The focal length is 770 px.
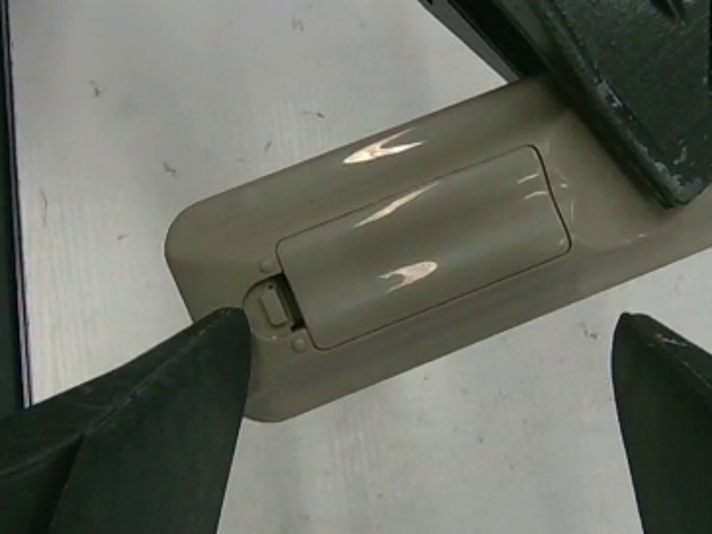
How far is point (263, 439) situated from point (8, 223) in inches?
5.87

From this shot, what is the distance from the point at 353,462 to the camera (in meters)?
0.360

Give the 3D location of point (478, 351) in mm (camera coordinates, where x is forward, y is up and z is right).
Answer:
(382, -42, 61)

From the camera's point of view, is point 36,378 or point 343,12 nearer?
point 36,378

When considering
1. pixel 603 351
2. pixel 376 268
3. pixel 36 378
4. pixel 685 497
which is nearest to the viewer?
pixel 685 497

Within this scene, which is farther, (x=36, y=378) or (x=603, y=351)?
(x=603, y=351)

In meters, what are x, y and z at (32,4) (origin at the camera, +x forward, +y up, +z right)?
(0.388, 0.128, -0.157)

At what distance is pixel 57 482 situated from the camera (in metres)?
0.081

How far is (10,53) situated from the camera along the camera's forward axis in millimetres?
382

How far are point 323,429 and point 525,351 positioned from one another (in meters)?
0.108

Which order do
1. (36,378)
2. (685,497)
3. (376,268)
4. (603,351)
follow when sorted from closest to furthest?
(685,497)
(376,268)
(36,378)
(603,351)

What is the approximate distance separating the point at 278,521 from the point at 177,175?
167 mm

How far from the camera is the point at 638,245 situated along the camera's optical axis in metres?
0.152

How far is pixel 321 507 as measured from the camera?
0.354m

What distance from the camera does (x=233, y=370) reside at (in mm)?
144

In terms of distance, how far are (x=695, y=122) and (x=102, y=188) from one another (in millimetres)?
294

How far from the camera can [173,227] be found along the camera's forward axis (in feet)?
0.528

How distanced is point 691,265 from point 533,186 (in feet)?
0.999

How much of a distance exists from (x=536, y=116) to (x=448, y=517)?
0.837ft

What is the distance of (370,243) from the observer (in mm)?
152

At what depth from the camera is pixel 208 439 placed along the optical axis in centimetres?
13.0

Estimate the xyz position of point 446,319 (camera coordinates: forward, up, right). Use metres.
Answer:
(0.156, -0.011, 0.019)
